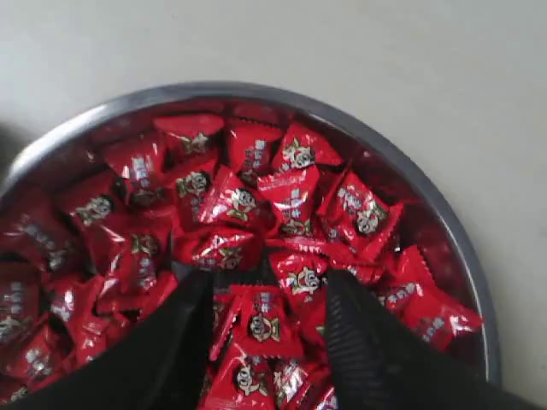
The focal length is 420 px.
With respect to the bowl at (57,160), the fingertips show up on the right side of the frame.
Toward the red candy at (189,134), the bowl at (57,160) needs a camera-frame move of 5.4 cm right, 1.2 cm up and 0.6 cm forward.
